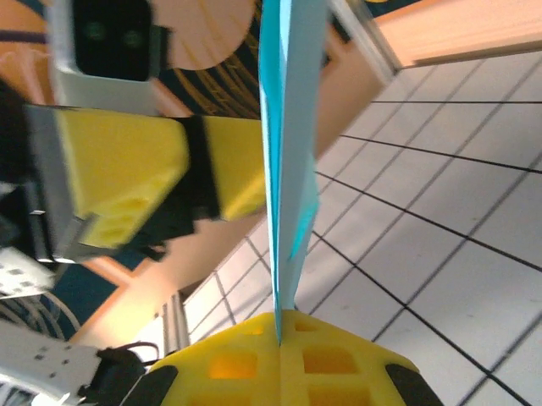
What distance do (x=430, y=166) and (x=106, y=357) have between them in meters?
0.517

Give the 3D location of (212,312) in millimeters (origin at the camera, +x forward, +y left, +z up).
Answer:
(623, 109, -198)

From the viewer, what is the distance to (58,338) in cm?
72.8

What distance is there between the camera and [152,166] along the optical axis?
10.2cm

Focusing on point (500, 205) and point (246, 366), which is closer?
point (246, 366)

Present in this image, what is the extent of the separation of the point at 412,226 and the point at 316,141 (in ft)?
1.332

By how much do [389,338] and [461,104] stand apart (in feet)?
1.238

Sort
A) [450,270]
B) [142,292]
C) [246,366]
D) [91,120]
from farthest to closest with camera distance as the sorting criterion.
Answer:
[142,292] > [450,270] > [91,120] > [246,366]

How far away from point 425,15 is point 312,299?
0.544 metres

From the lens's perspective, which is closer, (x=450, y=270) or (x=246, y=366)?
(x=246, y=366)

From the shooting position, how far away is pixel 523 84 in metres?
0.446

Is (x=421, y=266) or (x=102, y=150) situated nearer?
(x=102, y=150)

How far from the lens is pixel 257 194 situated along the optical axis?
165mm

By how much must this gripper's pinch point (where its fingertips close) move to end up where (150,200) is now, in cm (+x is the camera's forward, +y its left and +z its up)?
(2.0, 4.3, 3.7)

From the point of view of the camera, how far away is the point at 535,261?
29.7 centimetres

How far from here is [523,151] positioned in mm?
379

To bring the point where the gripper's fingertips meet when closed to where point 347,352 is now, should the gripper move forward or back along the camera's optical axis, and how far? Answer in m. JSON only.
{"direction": "back", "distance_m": 0.024}

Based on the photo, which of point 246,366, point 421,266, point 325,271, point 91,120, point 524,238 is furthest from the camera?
point 325,271

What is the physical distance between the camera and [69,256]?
124 millimetres

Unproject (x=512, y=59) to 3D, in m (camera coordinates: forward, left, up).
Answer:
(0.493, -0.360, 0.219)

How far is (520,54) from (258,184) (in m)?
0.543

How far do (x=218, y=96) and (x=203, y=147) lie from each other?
555mm

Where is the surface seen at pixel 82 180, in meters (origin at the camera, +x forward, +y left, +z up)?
(0.100, 0.057, 0.008)

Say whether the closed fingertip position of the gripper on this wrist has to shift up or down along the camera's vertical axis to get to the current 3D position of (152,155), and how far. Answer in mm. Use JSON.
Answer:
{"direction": "up", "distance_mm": 50}

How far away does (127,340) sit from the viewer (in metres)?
0.784

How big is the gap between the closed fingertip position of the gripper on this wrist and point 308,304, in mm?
385

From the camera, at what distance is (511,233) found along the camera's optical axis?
1.078 feet
